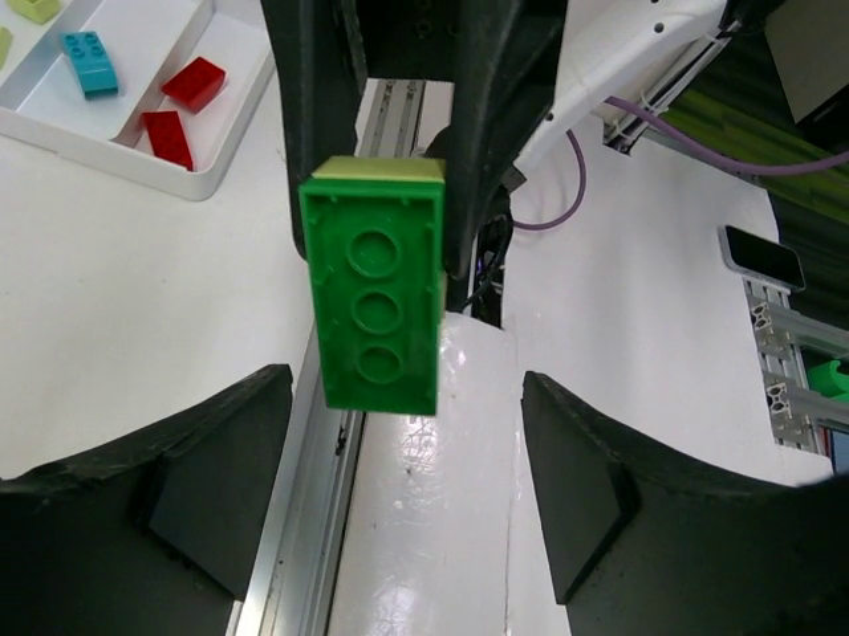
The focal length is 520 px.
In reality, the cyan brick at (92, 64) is 33 mm wide.
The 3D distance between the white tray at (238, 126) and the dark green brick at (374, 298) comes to 476 mm.
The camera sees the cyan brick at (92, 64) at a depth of 481 mm.
